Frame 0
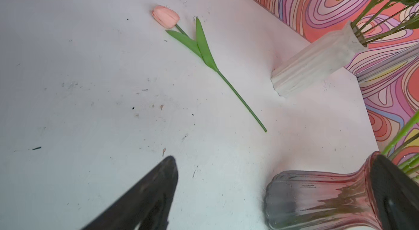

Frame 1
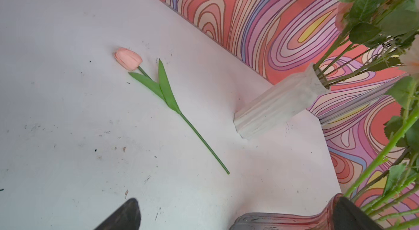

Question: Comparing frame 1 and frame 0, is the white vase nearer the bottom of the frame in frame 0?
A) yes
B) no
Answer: B) no

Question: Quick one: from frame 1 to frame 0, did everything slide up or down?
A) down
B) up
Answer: B) up

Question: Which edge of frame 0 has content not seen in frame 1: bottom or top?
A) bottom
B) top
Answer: A) bottom

